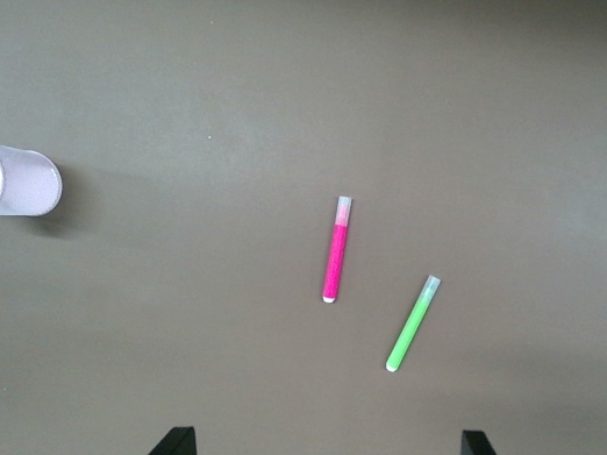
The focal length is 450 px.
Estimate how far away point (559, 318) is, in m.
0.565
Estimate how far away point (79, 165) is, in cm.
56.2
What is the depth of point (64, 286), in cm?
58.0
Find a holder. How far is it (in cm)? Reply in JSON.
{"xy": [23, 182], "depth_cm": 49.8}
